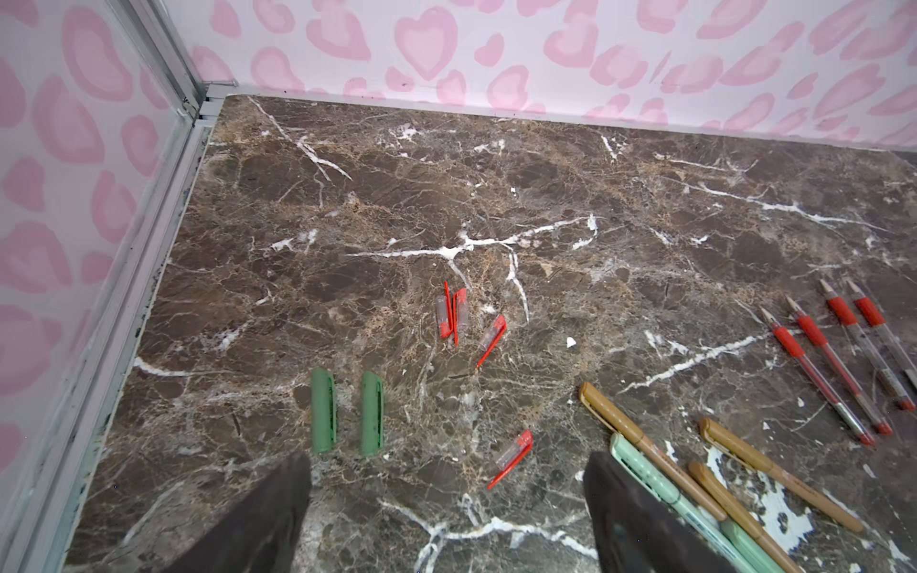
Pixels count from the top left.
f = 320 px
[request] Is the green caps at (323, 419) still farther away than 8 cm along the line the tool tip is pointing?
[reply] Yes
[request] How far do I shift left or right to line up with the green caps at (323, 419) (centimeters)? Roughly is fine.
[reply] Left: 9 cm
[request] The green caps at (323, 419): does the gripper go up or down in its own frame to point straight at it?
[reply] Down
